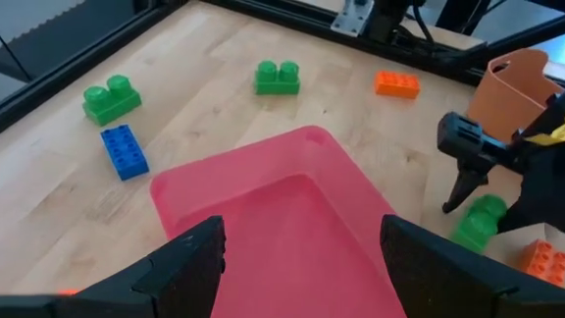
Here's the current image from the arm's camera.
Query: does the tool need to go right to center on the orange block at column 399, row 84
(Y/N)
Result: Y
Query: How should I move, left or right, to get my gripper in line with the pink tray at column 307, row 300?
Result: To reach the pink tray at column 307, row 300, the hand has to go right.
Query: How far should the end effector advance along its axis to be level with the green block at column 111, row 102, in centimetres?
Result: The forward distance from the fingertips along the gripper's pointing direction to the green block at column 111, row 102 is 30.2 cm.
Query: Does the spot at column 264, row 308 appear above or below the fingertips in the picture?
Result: In the picture, the spot at column 264, row 308 is below the fingertips.
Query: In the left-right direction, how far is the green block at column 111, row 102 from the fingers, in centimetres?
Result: Centering the tool tip on the green block at column 111, row 102 calls for a sideways translation of 21.0 cm to the left.
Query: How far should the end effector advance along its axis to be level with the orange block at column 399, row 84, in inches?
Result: In the pointing direction, the distance still to close between the jaws and the orange block at column 399, row 84 is 16.0 in.
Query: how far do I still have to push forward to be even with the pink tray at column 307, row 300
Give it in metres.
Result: Looking down the gripper's axis, the fingertips are behind the pink tray at column 307, row 300 by 0.137 m.
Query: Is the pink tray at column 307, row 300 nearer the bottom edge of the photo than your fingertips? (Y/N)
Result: Y.
